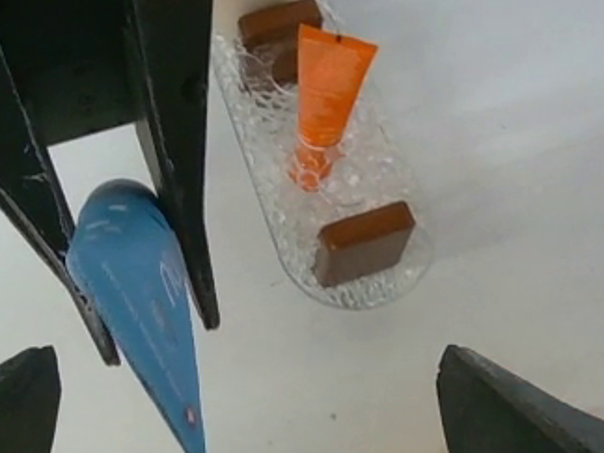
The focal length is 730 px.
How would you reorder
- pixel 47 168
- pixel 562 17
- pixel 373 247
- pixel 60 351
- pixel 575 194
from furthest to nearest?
1. pixel 562 17
2. pixel 575 194
3. pixel 60 351
4. pixel 373 247
5. pixel 47 168

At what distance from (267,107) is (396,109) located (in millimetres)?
102

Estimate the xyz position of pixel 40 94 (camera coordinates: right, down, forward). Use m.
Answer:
(-0.080, -0.040, 0.220)

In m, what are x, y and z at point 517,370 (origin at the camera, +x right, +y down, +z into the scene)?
(0.150, 0.101, 0.514)

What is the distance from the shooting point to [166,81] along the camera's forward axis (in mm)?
196

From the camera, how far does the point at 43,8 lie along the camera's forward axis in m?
0.19

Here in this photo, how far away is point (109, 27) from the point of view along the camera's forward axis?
20.4 cm

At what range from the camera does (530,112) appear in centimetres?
59.6

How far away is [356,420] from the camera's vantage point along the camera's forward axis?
49.7cm

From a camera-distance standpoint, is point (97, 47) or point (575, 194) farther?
point (575, 194)

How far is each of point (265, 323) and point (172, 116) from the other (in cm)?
33.6

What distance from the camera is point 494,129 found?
59.0 centimetres

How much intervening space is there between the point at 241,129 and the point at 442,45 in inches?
7.16

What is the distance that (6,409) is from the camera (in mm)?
114

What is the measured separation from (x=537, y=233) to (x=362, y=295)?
0.14m

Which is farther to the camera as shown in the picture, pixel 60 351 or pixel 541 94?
pixel 541 94

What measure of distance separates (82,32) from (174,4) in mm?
35

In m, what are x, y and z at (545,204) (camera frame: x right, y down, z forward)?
(0.183, -0.016, 0.565)

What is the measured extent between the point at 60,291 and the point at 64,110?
12.75 inches

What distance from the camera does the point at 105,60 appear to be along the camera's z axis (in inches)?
8.60

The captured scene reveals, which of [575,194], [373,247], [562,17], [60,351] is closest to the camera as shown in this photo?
[373,247]

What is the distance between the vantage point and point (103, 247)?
6.99 inches

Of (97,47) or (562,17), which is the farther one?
(562,17)
